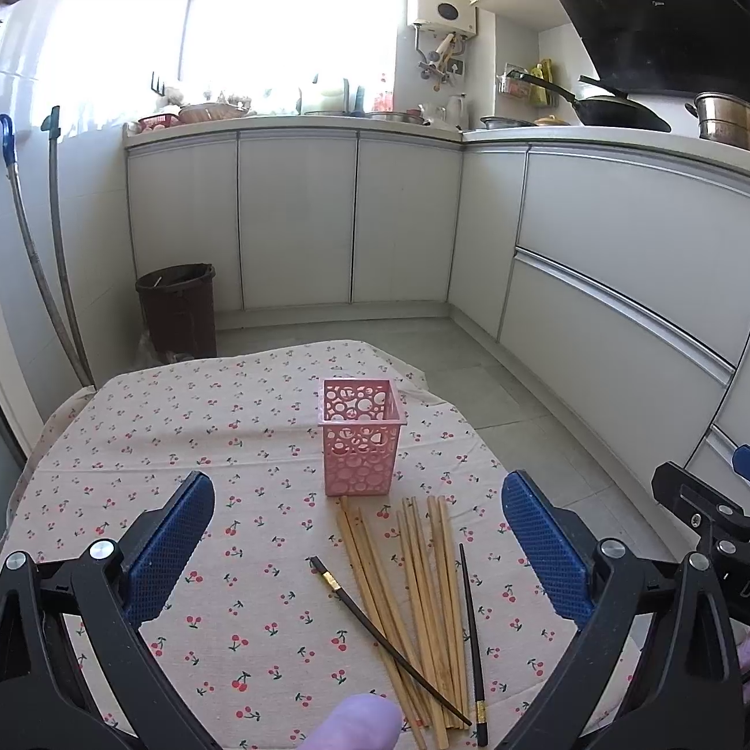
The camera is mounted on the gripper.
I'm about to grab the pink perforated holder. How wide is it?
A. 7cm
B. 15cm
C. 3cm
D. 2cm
A
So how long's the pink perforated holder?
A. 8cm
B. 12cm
B
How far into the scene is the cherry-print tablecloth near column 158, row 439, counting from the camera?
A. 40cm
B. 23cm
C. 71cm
A
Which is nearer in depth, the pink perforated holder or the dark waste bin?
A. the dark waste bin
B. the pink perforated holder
B
